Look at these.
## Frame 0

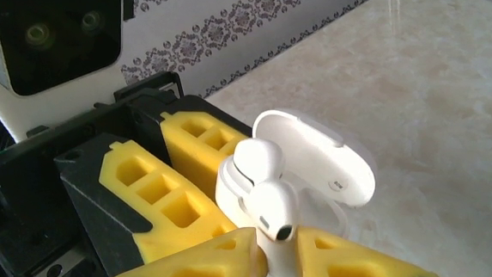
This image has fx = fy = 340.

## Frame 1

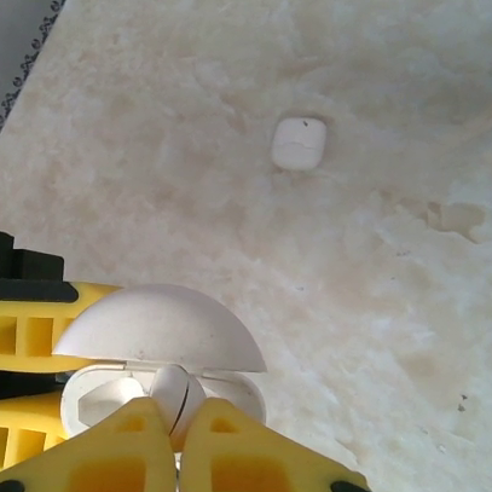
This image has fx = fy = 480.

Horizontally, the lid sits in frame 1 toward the left.
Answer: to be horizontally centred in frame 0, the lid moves left.
